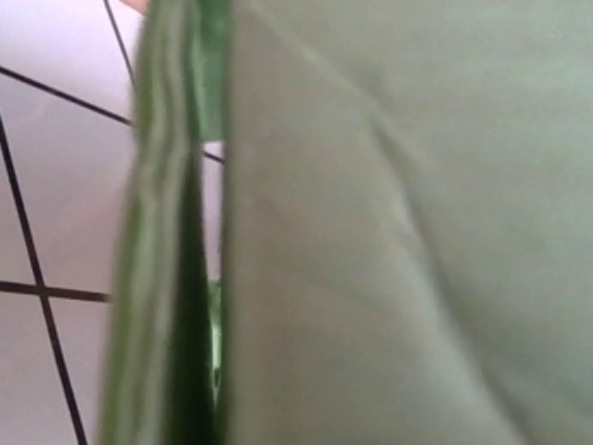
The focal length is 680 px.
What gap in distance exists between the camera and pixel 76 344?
21.8 centimetres

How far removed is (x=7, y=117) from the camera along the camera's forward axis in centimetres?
25.1

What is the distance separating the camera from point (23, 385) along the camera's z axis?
19.0 centimetres

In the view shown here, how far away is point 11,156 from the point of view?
0.792ft

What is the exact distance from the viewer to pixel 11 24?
287 millimetres

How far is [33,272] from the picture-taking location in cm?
22.0

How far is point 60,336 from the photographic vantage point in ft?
0.70

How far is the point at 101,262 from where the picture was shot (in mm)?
253
